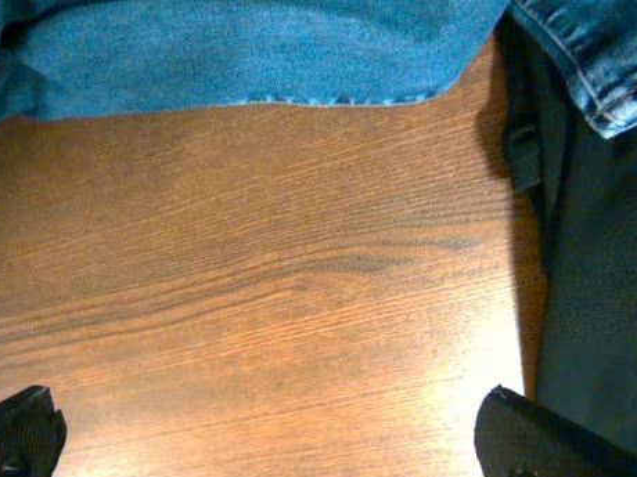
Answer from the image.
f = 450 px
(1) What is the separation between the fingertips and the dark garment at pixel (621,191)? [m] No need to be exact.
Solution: 0.21 metres
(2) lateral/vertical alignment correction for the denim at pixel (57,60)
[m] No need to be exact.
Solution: 0.12 metres to the left and 0.06 metres up
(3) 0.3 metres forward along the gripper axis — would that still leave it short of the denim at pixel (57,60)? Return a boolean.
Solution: false
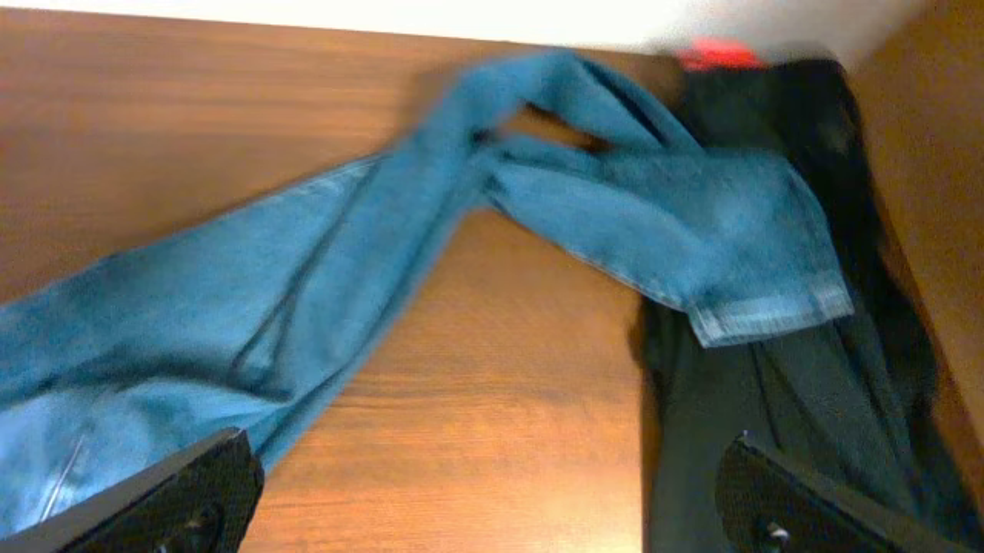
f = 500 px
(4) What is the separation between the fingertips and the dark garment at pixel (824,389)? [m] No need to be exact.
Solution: 0.45 metres
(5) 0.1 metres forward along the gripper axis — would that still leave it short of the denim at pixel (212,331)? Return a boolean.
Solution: true
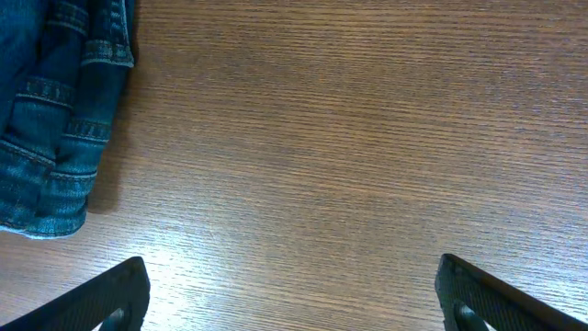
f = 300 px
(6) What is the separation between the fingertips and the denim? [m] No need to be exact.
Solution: 0.17 metres
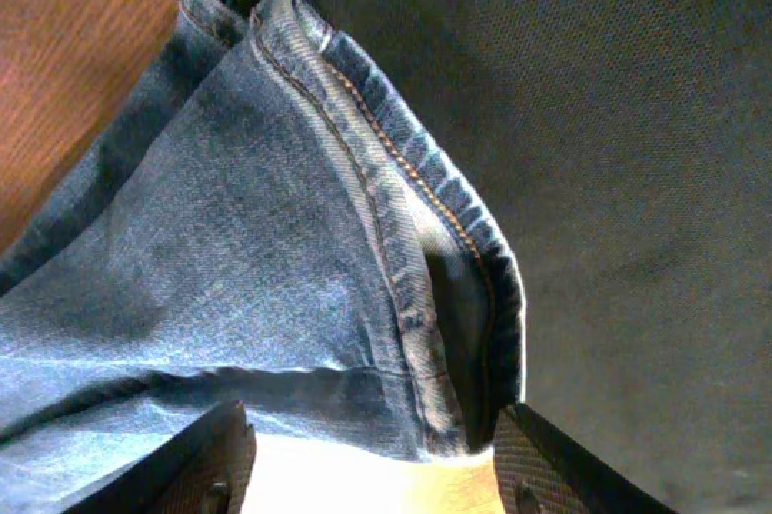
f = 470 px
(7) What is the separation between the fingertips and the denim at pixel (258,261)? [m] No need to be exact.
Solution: 0.06 metres
